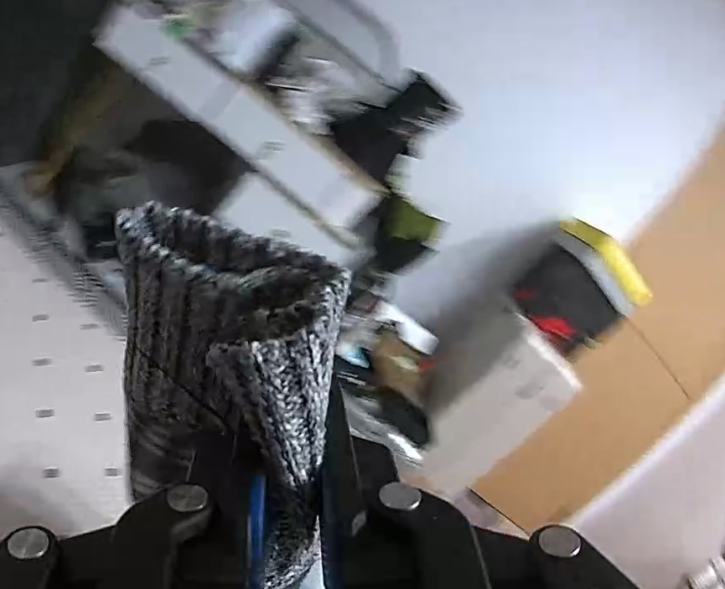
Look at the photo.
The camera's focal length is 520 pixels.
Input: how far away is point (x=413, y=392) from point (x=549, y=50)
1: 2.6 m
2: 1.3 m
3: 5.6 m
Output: 2: 1.3 m
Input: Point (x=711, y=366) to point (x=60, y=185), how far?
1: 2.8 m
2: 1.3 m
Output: 1: 2.8 m
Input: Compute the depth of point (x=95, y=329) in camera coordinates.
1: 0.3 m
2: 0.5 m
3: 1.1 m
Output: 3: 1.1 m
